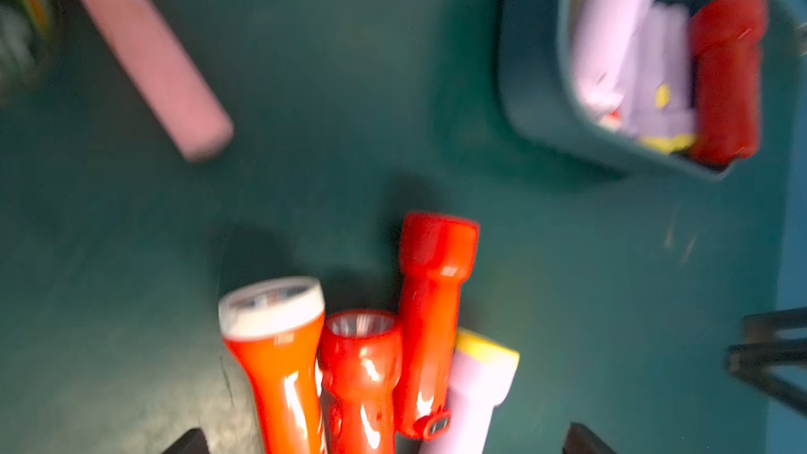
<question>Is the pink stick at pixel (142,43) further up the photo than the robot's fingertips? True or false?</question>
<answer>True.</answer>
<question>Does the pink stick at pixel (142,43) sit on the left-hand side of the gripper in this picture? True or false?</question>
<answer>True.</answer>
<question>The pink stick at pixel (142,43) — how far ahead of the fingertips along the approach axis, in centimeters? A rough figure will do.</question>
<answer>10</answer>
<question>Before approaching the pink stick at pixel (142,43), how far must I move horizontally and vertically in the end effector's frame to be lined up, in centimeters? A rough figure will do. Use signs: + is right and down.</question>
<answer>(-10, -8)</answer>
